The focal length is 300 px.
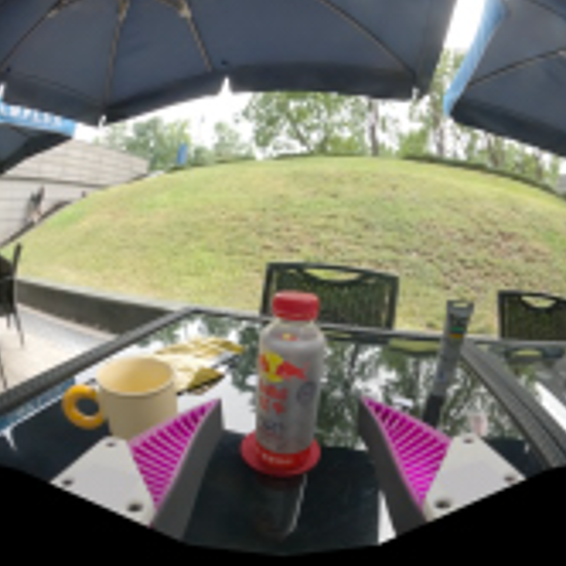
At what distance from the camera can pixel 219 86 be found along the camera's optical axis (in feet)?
5.467

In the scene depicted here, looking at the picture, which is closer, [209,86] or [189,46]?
[189,46]

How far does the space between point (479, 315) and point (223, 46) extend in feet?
10.779

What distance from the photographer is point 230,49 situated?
54.64 inches

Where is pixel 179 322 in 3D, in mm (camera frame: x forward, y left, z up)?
(737, 269, -101)

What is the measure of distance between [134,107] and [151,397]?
7.930 feet

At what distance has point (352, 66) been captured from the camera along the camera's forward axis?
1449 millimetres

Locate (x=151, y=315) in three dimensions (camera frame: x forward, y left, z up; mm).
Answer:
(2423, 1146, -280)

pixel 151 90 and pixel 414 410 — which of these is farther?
pixel 151 90

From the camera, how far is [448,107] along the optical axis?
1395 mm

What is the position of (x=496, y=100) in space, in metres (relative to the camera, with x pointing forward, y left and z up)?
(1.250, -1.385, 1.193)

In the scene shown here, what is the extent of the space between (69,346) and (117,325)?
0.539 meters

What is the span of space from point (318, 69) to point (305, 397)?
192.1cm

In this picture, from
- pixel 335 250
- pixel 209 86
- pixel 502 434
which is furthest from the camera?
pixel 335 250

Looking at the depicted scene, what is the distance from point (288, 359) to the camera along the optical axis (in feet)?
0.788

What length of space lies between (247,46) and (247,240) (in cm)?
254.7

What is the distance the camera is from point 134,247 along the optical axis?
3891 mm

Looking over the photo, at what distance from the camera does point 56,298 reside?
102.24 inches

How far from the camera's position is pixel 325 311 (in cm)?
100.5

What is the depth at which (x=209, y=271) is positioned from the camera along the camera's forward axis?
3413 mm

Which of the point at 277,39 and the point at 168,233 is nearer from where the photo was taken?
the point at 277,39

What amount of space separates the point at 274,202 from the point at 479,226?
2995mm

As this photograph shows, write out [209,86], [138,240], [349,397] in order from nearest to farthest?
[349,397], [209,86], [138,240]
